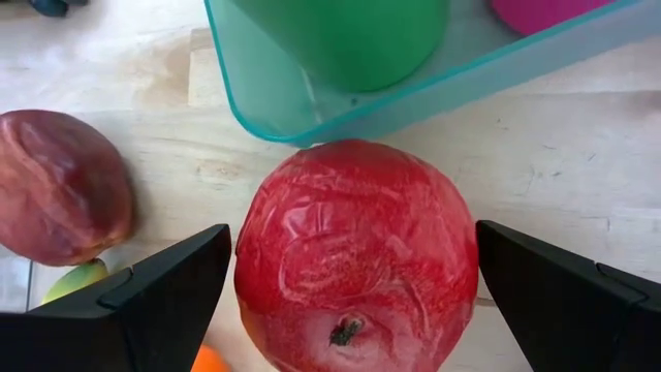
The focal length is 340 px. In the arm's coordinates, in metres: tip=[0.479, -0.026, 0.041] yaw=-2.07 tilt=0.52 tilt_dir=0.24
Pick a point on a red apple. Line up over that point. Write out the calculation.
Red apple: pixel (356, 257)
Where the gripper would land: (361, 242)
Error right in the picture ~ 0.008 m
Error up in the picture ~ 0.002 m
Picture right, in the arm's axes = (cos(yaw), sin(yaw)) = (cos(-2.07), sin(-2.07)) = (-0.479, -0.878)
Picture up, in the arm's axes = (-sin(yaw), cos(yaw)) = (0.878, -0.479)
Move = error right * picture right + error up * picture up = 0.008 * (-0.479, -0.878) + 0.002 * (0.878, -0.479) = (-0.002, -0.008) m
Target = tip + move = (0.479, -0.026) + (-0.002, -0.008) = (0.477, -0.034) m
Length of the move = sqrt((-0.002)**2 + (-0.008)**2) = 0.008 m
Lined up already (within 0.02 m)? 0.008 < 0.02, so yes
